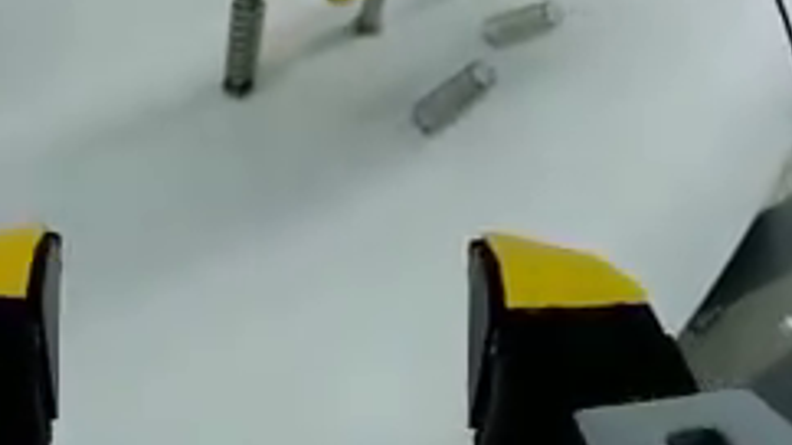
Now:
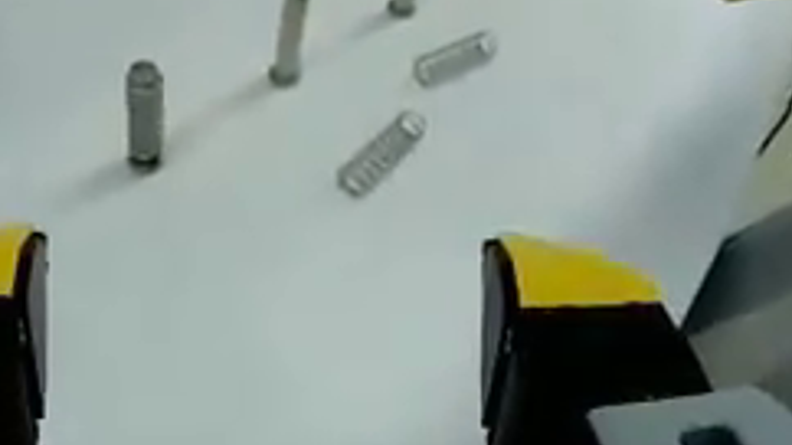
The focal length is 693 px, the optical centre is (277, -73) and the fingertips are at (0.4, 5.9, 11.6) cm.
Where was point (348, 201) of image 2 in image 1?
[421, 139]
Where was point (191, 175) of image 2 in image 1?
[278, 103]
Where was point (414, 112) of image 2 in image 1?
[484, 64]
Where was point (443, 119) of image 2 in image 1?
[511, 74]
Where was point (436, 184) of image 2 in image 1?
[502, 130]
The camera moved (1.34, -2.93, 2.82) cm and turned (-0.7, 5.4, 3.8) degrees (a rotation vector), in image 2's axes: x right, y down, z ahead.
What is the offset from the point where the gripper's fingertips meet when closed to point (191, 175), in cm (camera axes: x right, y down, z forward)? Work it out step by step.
Same point in image 1: (278, 103)
Lens distortion: too large to triangulate
Estimated depth ~ 29.1 cm
Right of the camera ~ -3.8 cm
Down from the camera ~ 10.9 cm
Offset = (right, down, depth) - fingertips = (-3.8, 10.9, 29.1) - (0.4, 5.9, 11.6) = (-4.2, 5.0, 17.5) cm
Would closing now pinch that exact spot? no
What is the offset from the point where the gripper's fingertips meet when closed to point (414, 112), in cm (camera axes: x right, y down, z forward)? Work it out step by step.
Same point in image 1: (484, 64)
Lens distortion: small
Without the rotation = (484, 64) rotated by (0.7, -5.4, -3.8) degrees = (422, 41)
Parallax in y = 41 - 112 = -71 px
Pixels from centre = 41 - (-73) = 114 px
Depth = (focal length * move down - pixels from centre * move ahead) / parallax = (693 * (-2.93) - 114 * 2.82) / (-71) = (-2030.49 - 321.48) / (-71) = -2351.97 / (-71) = 33.1 cm
Right of the camera ~ 6.8 cm
Down from the camera ~ 9.2 cm
Offset = (right, down, depth) - fingertips = (6.8, 9.2, 33.1) - (0.4, 5.9, 11.6) = (6.4, 3.3, 21.5) cm
Would closing now pinch that exact spot? no
